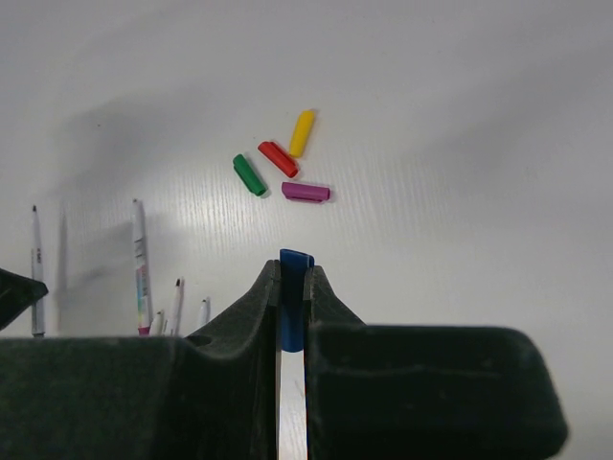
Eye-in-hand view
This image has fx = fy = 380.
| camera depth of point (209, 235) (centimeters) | 34.9 |
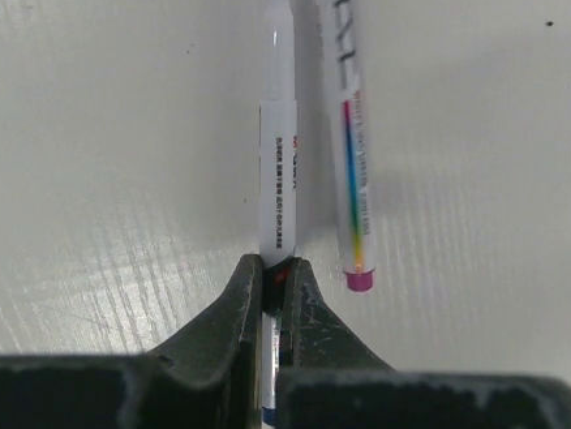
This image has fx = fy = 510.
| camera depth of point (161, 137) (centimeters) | 15.4 |
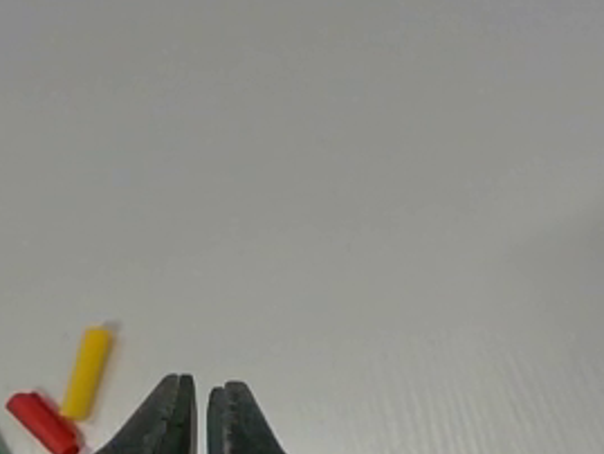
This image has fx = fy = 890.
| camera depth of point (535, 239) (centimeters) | 34.6 |
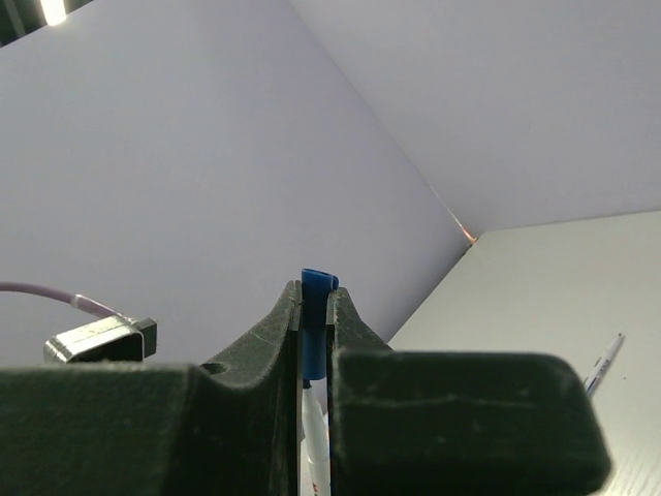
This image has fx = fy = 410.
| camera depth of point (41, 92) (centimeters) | 67.8 |
